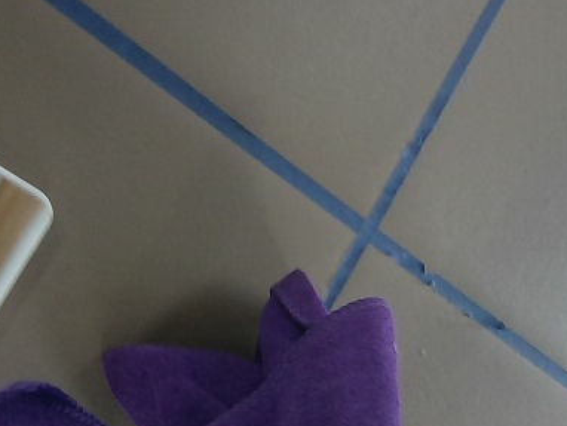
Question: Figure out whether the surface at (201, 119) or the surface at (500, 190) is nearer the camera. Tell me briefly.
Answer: Pretty sure it's the surface at (201, 119).

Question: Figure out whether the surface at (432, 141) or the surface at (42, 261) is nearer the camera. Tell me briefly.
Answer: Pretty sure it's the surface at (42, 261).

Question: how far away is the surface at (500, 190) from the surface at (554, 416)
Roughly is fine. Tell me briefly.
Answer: 179mm

